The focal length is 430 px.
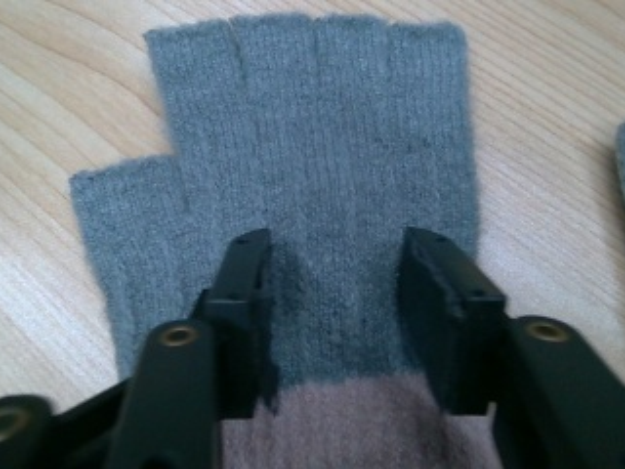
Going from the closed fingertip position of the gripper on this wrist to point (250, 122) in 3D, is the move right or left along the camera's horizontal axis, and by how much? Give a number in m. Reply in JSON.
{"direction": "left", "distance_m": 0.021}

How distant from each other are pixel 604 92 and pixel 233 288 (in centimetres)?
12.9

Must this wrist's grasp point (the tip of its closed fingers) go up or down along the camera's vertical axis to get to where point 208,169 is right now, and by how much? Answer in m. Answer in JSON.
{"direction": "up", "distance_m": 0.022}

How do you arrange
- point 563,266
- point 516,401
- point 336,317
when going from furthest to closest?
point 563,266
point 336,317
point 516,401

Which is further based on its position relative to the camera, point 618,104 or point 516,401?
point 618,104

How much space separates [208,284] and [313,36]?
0.233 ft

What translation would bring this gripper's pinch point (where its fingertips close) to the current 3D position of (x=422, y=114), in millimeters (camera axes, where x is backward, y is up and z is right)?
(-12, 41, 26)

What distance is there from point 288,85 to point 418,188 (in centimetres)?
4.2

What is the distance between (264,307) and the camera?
0.076 m

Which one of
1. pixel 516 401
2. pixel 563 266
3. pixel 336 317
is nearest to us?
pixel 516 401

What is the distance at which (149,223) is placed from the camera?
100 mm

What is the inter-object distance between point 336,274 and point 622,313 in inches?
3.17

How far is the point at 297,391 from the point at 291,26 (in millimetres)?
98

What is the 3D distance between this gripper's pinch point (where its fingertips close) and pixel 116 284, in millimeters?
60

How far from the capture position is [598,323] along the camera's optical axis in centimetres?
11.4

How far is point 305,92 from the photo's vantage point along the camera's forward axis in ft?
0.354

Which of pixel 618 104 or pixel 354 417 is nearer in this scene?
pixel 354 417

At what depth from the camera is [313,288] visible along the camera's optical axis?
0.095 m

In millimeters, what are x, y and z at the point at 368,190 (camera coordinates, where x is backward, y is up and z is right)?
(-101, 10, 13)

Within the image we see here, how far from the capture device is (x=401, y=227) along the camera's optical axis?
10.0 centimetres

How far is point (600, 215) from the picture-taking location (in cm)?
12.1

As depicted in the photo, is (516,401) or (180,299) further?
(180,299)

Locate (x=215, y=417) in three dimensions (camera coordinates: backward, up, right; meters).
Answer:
(-0.051, -0.022, -0.012)

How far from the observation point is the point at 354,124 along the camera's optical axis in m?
0.106

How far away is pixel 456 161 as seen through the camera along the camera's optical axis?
122 millimetres

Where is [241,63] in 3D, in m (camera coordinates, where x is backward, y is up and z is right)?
(-0.112, 0.045, -0.019)

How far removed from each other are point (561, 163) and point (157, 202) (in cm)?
11.3
